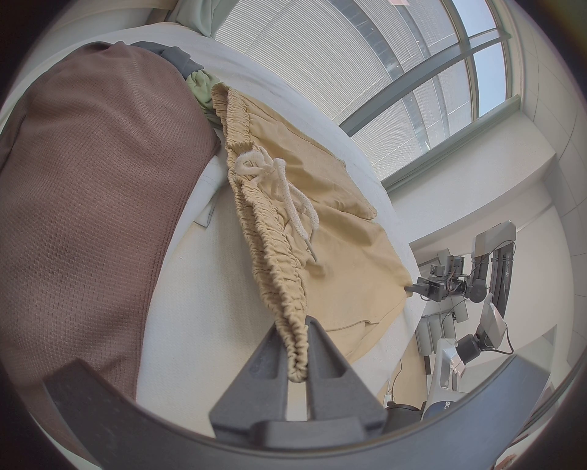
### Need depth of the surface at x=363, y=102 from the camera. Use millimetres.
1085 mm

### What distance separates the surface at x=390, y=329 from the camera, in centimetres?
29.0 cm

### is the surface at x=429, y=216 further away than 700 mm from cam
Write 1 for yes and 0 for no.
1

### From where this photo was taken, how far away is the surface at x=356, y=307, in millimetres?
223 mm

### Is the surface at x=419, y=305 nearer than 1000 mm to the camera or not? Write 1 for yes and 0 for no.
1

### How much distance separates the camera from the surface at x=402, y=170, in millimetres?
1635 mm

